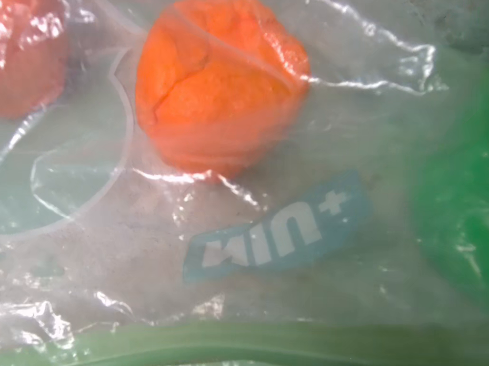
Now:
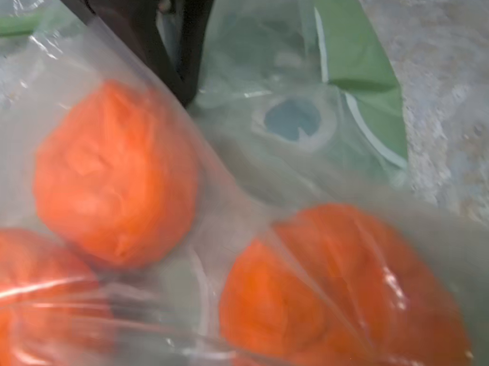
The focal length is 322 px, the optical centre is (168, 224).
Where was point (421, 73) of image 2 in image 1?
out of view
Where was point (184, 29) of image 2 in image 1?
moved
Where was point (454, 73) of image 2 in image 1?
out of view
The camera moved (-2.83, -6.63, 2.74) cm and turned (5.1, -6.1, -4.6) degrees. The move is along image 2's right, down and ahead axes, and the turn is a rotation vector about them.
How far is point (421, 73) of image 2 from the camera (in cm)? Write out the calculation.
Same point in image 1: out of view, so can't triangulate
Estimated depth ~ 17.5 cm
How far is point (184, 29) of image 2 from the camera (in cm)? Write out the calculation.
Same point in image 1: it moved, so can't triangulate
Estimated depth ~ 14.8 cm
